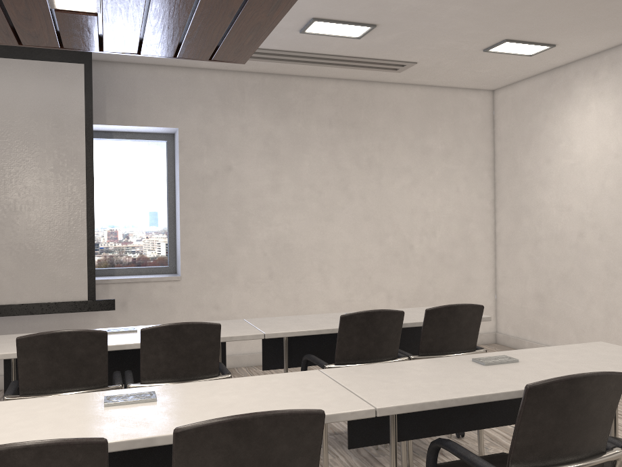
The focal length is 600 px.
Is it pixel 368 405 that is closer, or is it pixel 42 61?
pixel 368 405

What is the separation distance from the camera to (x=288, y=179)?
6126 mm

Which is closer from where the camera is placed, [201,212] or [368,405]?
[368,405]

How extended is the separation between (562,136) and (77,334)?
4.93m

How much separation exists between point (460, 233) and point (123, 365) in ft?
14.0

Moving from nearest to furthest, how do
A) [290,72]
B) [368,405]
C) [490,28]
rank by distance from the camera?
[368,405], [490,28], [290,72]

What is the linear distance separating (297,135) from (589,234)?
2.99 metres

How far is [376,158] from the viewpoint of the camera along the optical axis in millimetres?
6438

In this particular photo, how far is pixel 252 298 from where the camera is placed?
6.02 meters

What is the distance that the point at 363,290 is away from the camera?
640 cm

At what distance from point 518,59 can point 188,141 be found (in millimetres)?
3244

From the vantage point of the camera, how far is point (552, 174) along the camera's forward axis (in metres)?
6.00

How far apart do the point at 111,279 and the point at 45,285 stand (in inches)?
31.5

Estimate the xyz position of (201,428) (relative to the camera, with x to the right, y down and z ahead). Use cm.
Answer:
(-25, 46, 141)

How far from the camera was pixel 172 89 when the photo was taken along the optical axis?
18.9ft

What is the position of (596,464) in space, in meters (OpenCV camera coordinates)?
(0.89, 0.72, 1.86)

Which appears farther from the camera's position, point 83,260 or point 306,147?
point 306,147

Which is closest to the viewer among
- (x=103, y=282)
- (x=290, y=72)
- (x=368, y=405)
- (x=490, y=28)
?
(x=368, y=405)

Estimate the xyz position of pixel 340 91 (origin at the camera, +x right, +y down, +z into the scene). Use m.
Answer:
(0.31, -1.49, 6.30)

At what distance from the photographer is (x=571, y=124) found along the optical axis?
574 centimetres

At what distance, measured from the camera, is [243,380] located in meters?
2.36

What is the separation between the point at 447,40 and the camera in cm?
502

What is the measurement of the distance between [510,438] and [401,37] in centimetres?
317
